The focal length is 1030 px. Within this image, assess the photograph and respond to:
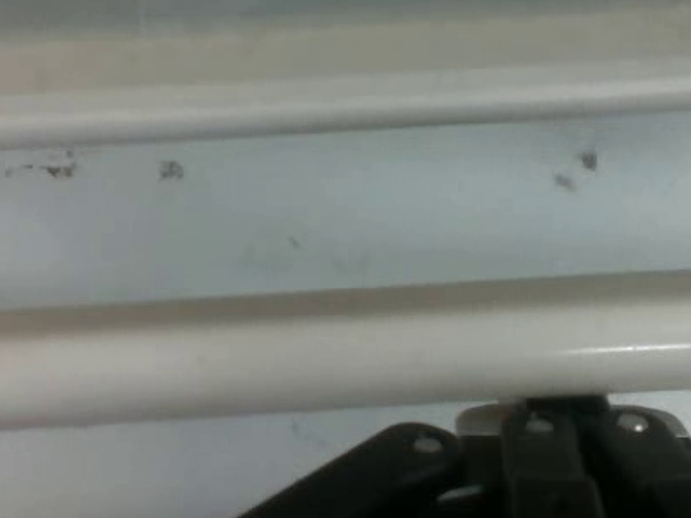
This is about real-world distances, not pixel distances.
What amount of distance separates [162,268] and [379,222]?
2.61 inches

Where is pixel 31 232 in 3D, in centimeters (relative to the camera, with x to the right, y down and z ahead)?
(-9.5, -0.8, 31.9)

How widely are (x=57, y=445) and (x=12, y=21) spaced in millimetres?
154

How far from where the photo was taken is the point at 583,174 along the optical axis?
0.314m

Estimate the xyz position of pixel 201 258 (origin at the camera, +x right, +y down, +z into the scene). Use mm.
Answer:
(-43, 0, 312)

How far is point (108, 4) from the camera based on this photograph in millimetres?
360

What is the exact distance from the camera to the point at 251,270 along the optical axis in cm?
30.9

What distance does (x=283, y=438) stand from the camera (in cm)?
28.6

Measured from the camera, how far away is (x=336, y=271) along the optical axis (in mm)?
307

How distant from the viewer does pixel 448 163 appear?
1.046 feet

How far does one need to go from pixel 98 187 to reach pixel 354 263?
83 mm

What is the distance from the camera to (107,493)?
28.4cm

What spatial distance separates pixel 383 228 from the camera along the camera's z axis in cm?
31.2

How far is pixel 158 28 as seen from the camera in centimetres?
35.4

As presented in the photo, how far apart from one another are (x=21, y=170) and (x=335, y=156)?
98 millimetres

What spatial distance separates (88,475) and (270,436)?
0.162ft

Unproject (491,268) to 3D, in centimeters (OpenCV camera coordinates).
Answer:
(4.3, 0.3, 30.5)

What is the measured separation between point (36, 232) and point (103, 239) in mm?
21
